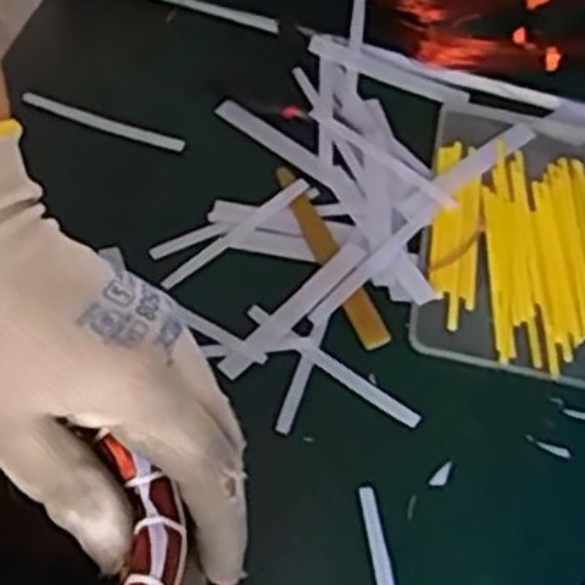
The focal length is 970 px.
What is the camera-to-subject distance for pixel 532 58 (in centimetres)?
64.8

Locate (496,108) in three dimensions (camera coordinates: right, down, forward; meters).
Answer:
(0.133, -0.121, 0.646)

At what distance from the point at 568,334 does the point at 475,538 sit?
0.133m

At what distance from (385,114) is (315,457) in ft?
0.802

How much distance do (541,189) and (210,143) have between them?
0.208 meters

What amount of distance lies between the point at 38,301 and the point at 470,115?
40.9 centimetres

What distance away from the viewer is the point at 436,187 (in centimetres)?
59.7

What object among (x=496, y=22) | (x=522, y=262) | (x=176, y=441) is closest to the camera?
(x=176, y=441)

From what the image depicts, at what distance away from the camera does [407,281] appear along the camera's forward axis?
562 millimetres

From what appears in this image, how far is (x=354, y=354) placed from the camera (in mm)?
540

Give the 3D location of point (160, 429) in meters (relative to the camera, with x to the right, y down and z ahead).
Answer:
(-0.041, 0.042, 0.300)

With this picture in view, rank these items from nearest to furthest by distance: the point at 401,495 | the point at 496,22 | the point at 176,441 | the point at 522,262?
1. the point at 176,441
2. the point at 401,495
3. the point at 522,262
4. the point at 496,22

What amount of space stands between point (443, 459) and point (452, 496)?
0.064 ft

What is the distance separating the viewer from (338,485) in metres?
0.500

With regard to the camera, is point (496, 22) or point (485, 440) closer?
point (485, 440)

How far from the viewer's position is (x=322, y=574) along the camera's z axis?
47.8cm

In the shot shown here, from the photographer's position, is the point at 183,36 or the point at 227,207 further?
the point at 183,36

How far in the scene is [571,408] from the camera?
0.537m

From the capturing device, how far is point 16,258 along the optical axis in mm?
301

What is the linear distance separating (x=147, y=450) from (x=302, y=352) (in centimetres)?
24.1

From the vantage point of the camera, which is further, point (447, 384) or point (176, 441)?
point (447, 384)

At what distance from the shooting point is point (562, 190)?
612 millimetres

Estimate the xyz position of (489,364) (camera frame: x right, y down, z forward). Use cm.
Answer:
(10.7, 3.9, 54.2)
